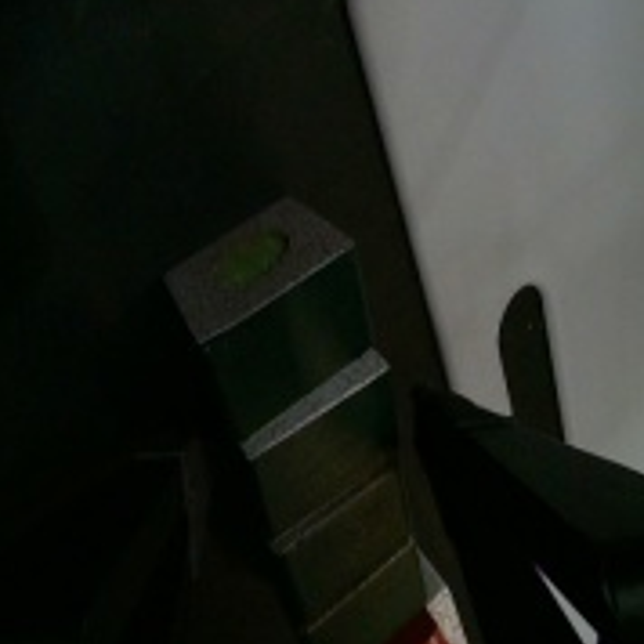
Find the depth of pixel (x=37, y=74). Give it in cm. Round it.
about 12 centimetres
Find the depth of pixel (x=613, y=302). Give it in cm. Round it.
about 23 centimetres
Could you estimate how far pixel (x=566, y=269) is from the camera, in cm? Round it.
about 22 centimetres
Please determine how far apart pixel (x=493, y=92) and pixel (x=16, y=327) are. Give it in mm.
about 146 millimetres
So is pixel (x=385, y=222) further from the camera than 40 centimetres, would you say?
no
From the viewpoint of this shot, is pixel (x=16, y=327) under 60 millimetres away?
no
